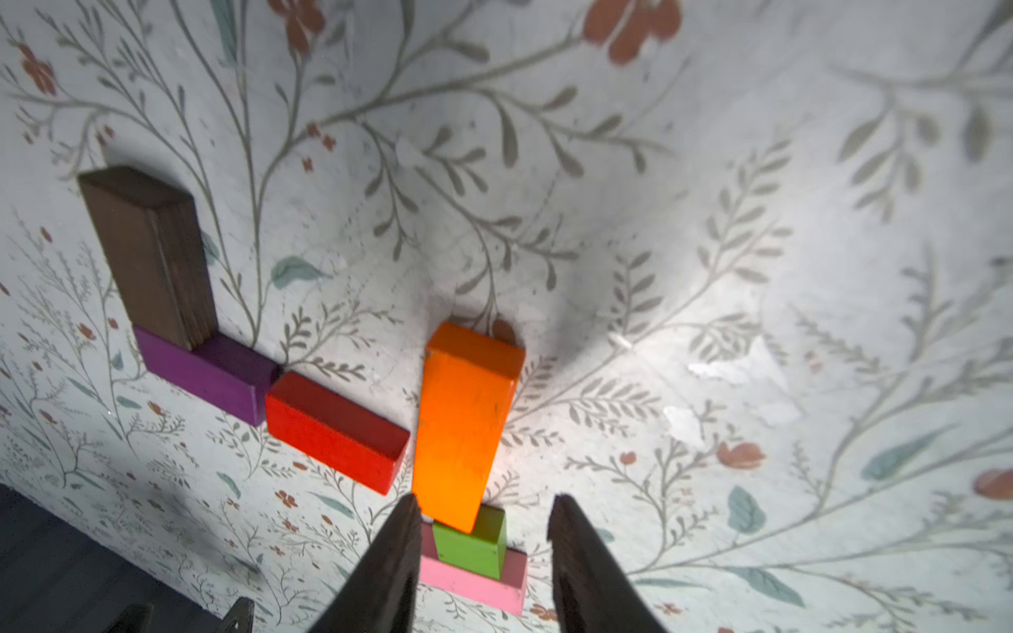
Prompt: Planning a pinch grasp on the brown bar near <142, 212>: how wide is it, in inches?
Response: 1.4 in

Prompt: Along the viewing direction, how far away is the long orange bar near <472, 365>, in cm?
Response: 10.5 cm

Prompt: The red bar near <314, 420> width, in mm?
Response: 30 mm

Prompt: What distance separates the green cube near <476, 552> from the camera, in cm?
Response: 15.9 cm

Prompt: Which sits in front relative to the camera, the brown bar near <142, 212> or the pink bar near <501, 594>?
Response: The brown bar

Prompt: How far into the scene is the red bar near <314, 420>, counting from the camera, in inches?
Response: 5.7 in

